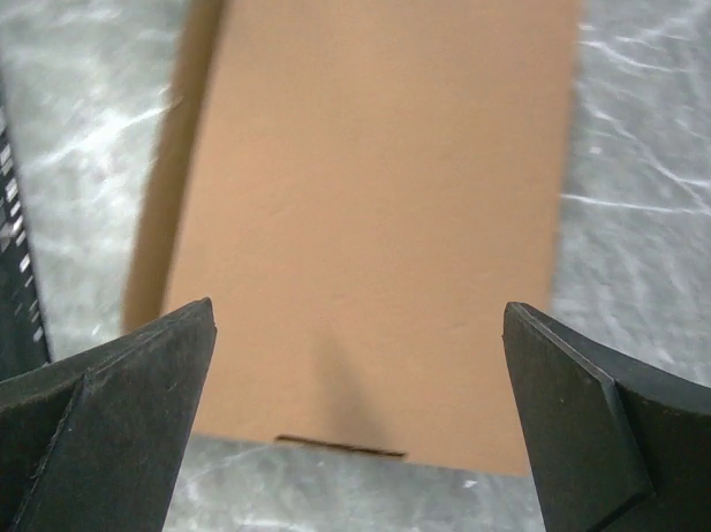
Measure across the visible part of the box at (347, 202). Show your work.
Actual size ≈ 19.7 cm
Edge pixels: (151, 178), (555, 229)
Size in the image = √((555 - 151)² + (229 - 178)²) = 407 px
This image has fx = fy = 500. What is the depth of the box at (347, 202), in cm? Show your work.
Distance = focal length × actual size / size in the image = 500 × 19.7 / 407 = 24.2 cm
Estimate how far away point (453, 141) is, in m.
0.25
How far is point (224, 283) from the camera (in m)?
0.23
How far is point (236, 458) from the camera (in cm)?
28.1
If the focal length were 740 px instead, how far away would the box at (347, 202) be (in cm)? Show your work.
Distance = focal length × actual size / size in the image = 740 × 19.7 / 407 = 35.8 cm
